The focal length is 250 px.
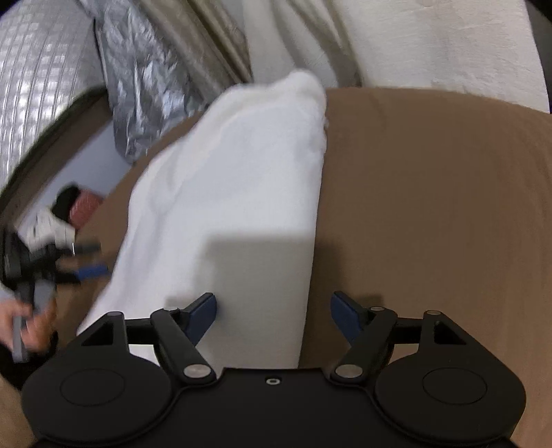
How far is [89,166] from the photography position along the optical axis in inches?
34.25

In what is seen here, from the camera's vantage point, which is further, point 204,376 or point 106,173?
point 106,173

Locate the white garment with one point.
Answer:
[238, 193]

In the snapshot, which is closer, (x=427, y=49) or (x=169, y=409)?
(x=169, y=409)

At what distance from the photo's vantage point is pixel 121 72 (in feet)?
2.50

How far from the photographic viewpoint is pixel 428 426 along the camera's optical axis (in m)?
0.03

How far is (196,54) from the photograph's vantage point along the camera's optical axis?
0.85m

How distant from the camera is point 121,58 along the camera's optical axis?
0.73 meters

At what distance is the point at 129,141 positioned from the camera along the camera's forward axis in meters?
0.92

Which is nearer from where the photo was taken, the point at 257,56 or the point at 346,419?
the point at 346,419

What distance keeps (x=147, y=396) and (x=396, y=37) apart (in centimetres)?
66.1

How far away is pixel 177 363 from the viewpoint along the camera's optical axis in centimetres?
6.0

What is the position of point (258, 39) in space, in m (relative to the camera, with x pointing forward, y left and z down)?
(0.614, 0.033, -0.605)

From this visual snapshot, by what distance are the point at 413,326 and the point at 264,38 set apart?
81.9cm

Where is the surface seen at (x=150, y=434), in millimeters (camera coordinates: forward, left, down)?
(35, 23, 38)

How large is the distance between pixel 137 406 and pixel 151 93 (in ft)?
3.78

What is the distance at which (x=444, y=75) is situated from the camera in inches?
14.56

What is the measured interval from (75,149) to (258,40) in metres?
0.82
